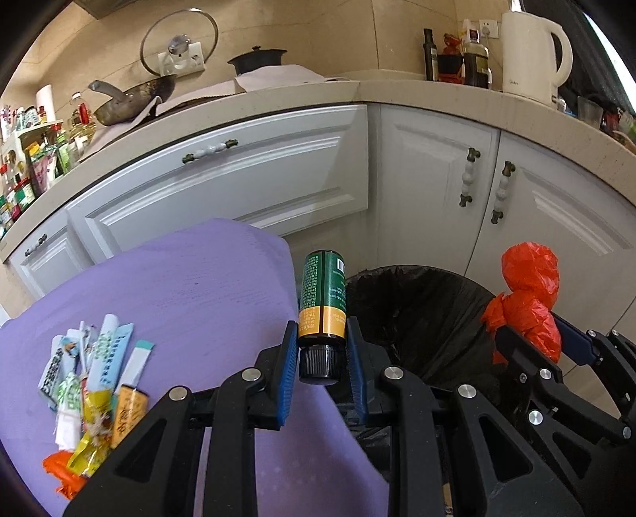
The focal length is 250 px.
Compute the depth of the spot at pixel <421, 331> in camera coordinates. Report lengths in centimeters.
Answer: 33.6 cm.
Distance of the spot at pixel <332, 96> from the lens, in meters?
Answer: 0.491 m.
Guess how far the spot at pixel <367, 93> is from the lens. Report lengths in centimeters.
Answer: 49.3 cm.
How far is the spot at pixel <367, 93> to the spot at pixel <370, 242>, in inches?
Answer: 19.2 in.
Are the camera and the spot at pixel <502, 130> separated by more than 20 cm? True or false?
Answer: True.
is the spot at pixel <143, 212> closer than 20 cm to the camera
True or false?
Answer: False.
